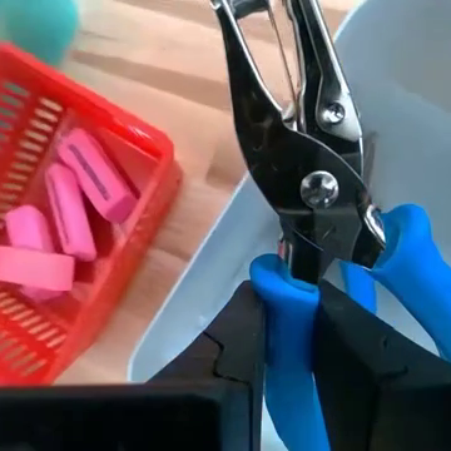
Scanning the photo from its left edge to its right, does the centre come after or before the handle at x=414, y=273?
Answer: before
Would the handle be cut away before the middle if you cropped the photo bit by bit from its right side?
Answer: yes
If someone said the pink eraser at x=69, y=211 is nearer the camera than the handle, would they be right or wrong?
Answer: wrong
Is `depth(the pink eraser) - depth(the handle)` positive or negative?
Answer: positive
